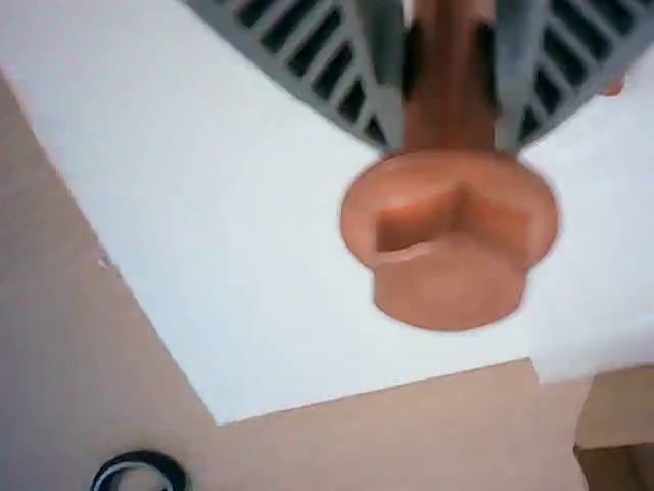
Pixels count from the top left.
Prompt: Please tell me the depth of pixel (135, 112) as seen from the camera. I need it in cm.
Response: 29.2

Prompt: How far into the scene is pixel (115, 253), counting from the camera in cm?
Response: 32.3

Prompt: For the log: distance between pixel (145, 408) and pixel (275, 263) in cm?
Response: 15.9

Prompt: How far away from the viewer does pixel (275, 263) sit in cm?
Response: 31.6

